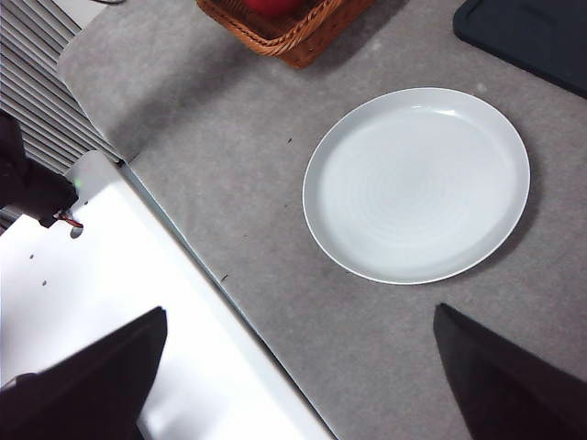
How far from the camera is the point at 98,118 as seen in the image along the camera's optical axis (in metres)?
0.580

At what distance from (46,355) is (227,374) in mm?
225

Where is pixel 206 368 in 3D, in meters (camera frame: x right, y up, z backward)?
(-0.084, -0.134, -0.370)

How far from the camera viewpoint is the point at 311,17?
0.405 metres

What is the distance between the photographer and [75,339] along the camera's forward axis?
1.439 feet

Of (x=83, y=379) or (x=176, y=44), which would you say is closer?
(x=83, y=379)

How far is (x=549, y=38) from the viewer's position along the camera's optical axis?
36.6 cm

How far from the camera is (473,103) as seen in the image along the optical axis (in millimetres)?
357

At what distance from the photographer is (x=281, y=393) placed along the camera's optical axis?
33.8cm

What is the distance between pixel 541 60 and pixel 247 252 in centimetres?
31.5

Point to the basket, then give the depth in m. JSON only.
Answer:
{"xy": [293, 31], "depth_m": 0.407}

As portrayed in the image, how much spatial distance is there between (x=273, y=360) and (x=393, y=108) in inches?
10.03

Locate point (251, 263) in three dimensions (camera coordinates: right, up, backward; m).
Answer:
(-0.047, -0.043, -0.396)

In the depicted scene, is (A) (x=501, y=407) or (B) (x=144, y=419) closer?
(A) (x=501, y=407)

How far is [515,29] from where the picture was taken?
0.383m

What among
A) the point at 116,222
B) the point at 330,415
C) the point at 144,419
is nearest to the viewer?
the point at 330,415

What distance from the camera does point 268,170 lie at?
0.433 meters

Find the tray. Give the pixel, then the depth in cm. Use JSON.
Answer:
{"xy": [537, 38], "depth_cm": 37.1}

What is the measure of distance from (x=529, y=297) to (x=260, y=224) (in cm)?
23.9

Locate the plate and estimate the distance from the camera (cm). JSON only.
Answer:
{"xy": [417, 183], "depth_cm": 36.1}
